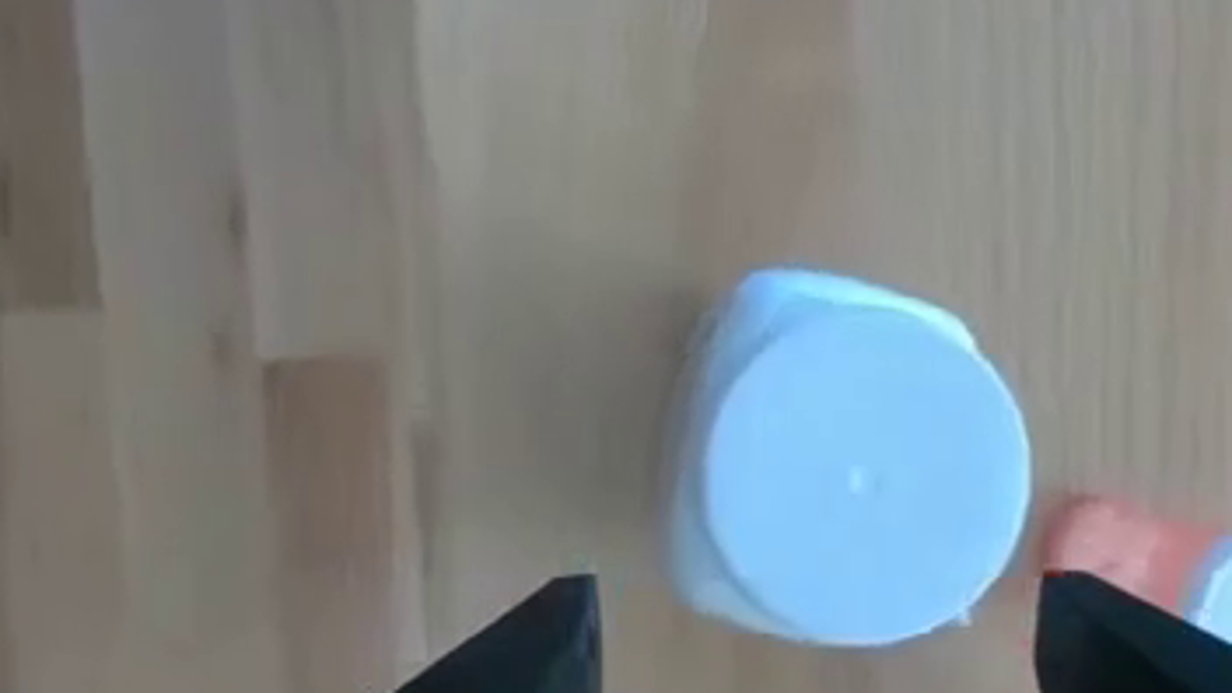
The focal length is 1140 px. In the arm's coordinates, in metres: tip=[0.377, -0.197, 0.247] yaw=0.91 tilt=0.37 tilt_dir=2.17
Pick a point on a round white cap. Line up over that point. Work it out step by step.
Round white cap: pixel (866, 463)
Where the gripper would land: (803, 588)
Gap right in the image ≈ 0.008 m
Gap up in the image ≈ 0.015 m
Image right, in the arm's axes = (cos(yaw), sin(yaw)) = (cos(0.91), sin(0.91)) = (0.614, 0.790)
Image up, in the arm's axes = (-sin(yaw), cos(yaw)) = (-0.790, 0.614)
Move = gap right × image right + gap up × image up = 0.008 × (0.614, 0.790) + 0.015 × (-0.790, 0.614) = (-0.007, 0.016) m
New position = tip + move = (0.377, -0.197) + (-0.007, 0.016) = (0.370, -0.181) m
Distance to move = √((-0.007)² + 0.016²) = 0.017 m
Lined up before moving (within 0.02 m)? 0.017 < 0.02, so yes
